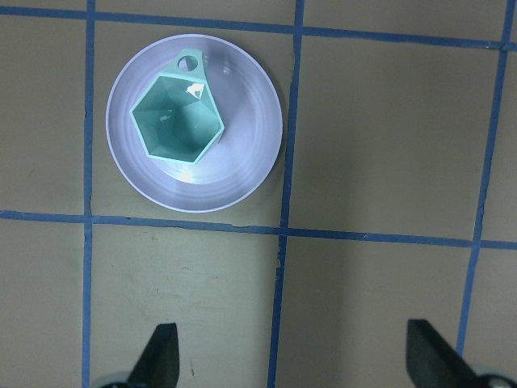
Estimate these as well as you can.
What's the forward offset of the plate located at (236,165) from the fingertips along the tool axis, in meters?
0.300 m.
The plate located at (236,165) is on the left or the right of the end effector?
Left.
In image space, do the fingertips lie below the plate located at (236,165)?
Yes.
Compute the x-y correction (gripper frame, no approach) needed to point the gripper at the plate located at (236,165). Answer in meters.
Left: 0.044 m, then up: 0.060 m.
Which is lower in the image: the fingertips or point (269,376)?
Point (269,376).
